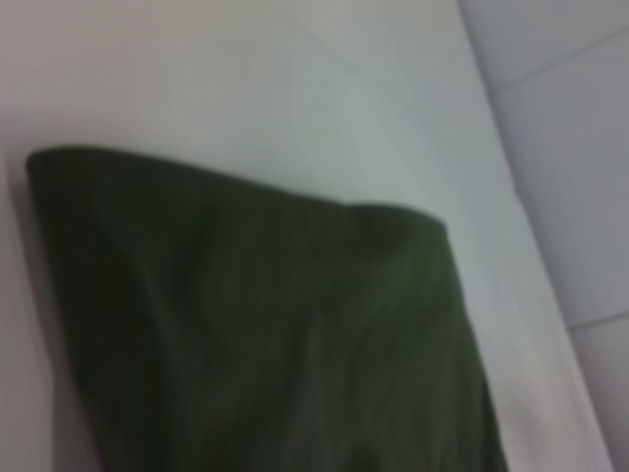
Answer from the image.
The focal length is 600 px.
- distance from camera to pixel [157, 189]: 8.6 in
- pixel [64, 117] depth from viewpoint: 9.2 in
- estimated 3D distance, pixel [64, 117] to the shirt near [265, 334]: 4.5 in
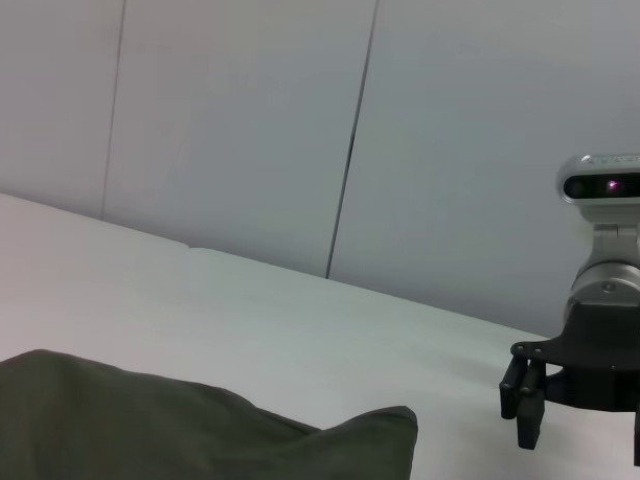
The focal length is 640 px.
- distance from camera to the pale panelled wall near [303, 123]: 35.0 in
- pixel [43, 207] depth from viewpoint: 39.3 in
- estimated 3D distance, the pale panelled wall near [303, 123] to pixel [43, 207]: 17.2 in
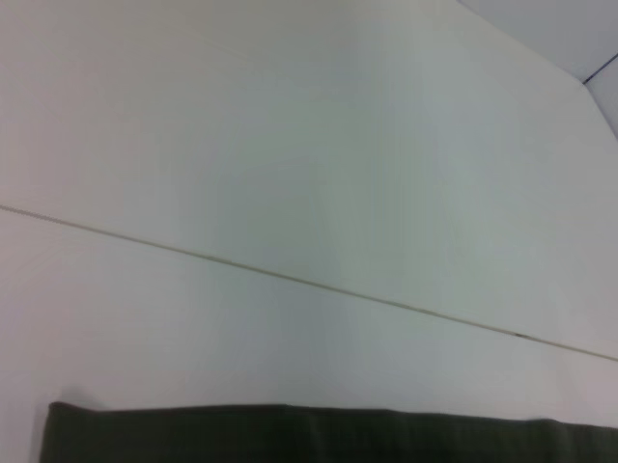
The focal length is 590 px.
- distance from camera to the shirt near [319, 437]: 12.7 in
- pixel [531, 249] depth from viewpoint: 23.3 in
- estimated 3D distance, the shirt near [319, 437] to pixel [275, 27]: 15.0 in
